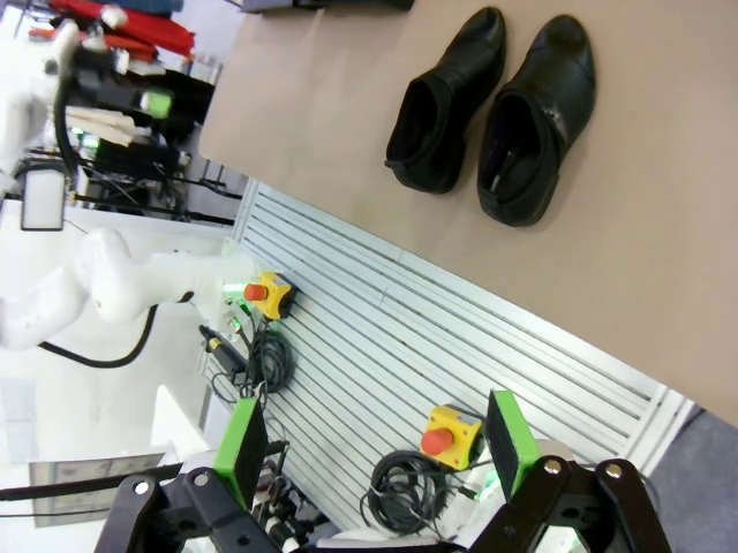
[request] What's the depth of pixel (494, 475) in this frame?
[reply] 573 mm
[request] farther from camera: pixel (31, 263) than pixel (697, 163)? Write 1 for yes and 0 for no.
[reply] 1
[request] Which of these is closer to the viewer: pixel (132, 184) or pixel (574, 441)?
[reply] pixel (574, 441)
